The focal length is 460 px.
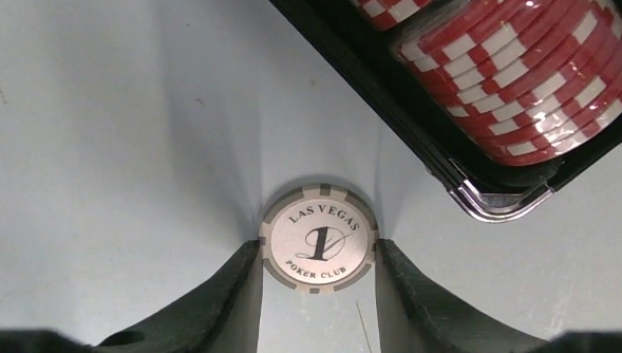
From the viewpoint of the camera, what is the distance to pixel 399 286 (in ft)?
0.409

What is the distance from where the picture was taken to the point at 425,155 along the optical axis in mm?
103

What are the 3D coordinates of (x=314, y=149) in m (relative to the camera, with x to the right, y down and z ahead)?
(0.001, -0.008, 0.139)

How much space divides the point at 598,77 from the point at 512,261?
89 mm

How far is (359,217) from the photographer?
0.476 feet

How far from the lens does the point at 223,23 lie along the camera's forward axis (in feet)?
0.409

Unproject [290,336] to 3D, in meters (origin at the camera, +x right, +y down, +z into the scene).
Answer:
(-0.007, 0.059, 0.166)

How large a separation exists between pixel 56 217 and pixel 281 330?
0.276 ft

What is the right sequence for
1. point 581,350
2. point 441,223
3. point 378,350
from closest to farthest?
point 581,350
point 441,223
point 378,350

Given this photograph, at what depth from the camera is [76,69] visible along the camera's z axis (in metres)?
0.128

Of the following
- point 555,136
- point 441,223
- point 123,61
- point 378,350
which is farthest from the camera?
point 378,350

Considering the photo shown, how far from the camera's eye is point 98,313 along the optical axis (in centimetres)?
16.0

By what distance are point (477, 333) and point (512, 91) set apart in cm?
4.6

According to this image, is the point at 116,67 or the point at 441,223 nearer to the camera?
the point at 116,67

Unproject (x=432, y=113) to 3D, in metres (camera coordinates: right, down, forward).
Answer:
(0.028, -0.014, 0.104)

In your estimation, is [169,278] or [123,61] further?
[169,278]

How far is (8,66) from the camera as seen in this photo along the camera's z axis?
0.420 ft

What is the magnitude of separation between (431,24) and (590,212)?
10.5cm

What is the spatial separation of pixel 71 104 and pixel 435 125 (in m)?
0.101

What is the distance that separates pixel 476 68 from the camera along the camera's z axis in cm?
8.6

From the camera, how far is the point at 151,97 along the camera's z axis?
132mm

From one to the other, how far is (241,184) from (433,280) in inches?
2.65

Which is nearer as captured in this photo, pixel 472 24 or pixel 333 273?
pixel 472 24
